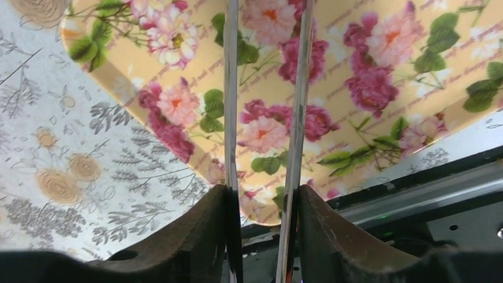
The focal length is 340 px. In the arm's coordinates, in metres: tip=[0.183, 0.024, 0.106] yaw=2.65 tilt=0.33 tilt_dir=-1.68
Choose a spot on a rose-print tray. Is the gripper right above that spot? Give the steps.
Rose-print tray: pixel (449, 31)
Going straight down, the gripper lands at: (281, 96)
Error right in the picture ≈ 0.097 m
Error up in the picture ≈ 0.045 m
Picture right, in the arm's axes = (cos(yaw), sin(yaw)) = (cos(2.65), sin(2.65)) = (-0.882, 0.472)
Picture up, in the arm's axes = (-sin(yaw), cos(yaw)) = (-0.472, -0.882)
Move = error right · picture right + error up · picture up = 0.097 · (-0.882, 0.472) + 0.045 · (-0.472, -0.882) = (-0.107, 0.006) m
New position = tip + move = (0.183, 0.024) + (-0.107, 0.006) = (0.076, 0.030) m
Distance to move = √((-0.107)² + 0.006²) = 0.107 m
Lined up (within 0.02 m)? 0.107 ≥ 0.02, so no
